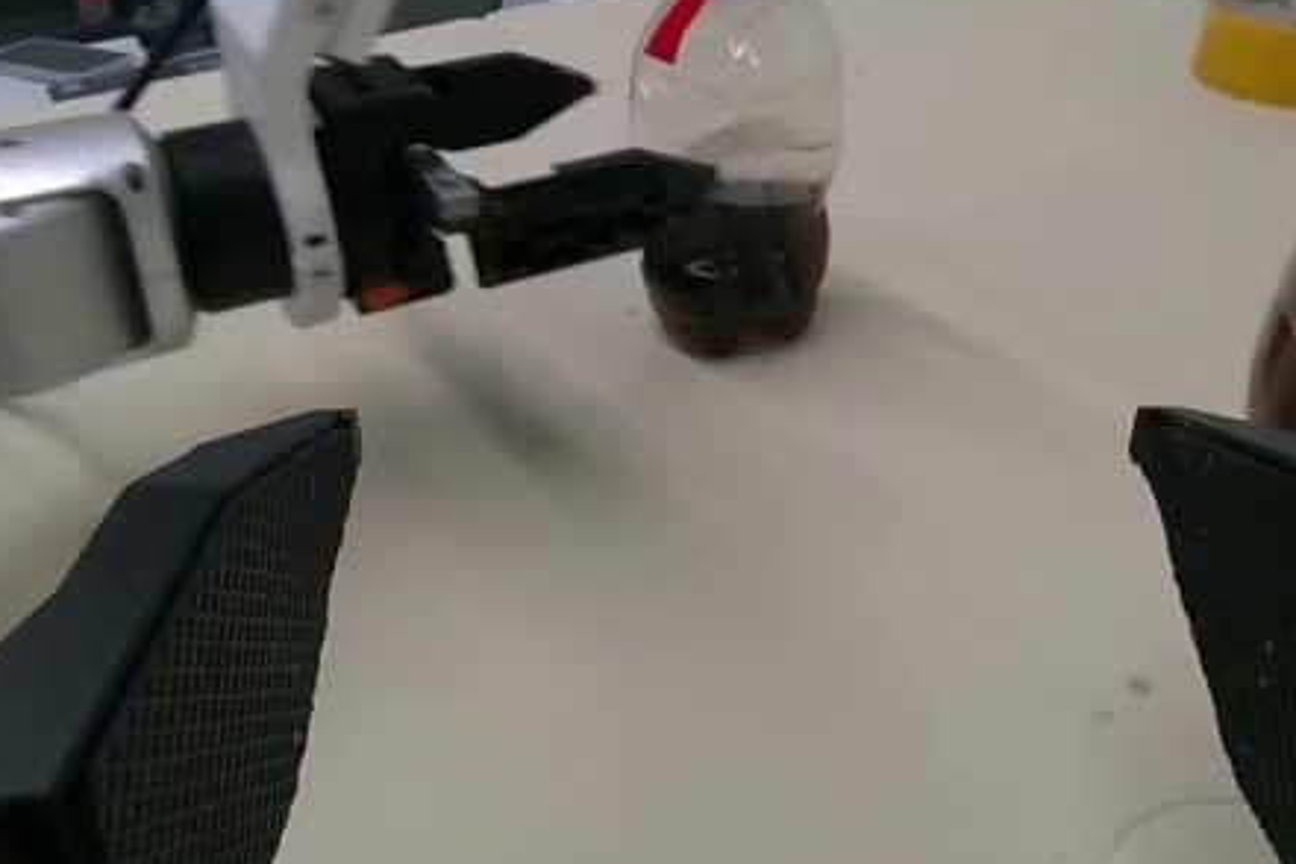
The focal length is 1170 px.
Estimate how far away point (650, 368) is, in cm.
40.8
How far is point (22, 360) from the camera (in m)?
0.29
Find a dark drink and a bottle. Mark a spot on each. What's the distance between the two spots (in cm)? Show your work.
Dark drink: pixel (739, 268), depth ≈ 39.2 cm
Bottle: pixel (739, 54), depth ≈ 36.6 cm
Offset in the image plane ≈ 6.6 cm
Depth offset = 39.2 - 36.6 = 2.6 cm
Straight-line distance = √(offset in the image plane² + depth offset²) = √(6.6² + 2.6²) = 7.1 cm
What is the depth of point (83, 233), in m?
0.29
